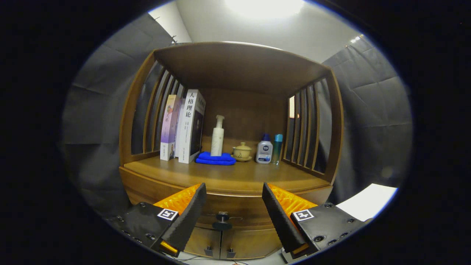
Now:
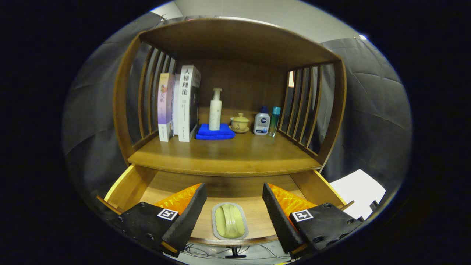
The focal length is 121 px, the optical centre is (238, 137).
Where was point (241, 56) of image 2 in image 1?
[241, 87]
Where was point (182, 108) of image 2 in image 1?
[185, 129]
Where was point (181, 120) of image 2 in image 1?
[183, 141]
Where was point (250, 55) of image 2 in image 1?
[250, 84]
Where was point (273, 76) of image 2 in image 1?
[273, 106]
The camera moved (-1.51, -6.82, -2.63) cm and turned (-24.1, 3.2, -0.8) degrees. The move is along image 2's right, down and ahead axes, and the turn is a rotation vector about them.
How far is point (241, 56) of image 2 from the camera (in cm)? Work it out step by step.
Match in image 1: (241, 87)
Lens distortion: too large to triangulate
Depth ≈ 37.2 cm
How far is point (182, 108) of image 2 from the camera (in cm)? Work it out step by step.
Match in image 1: (185, 129)
Lens distortion: too large to triangulate
Depth ≈ 30.8 cm
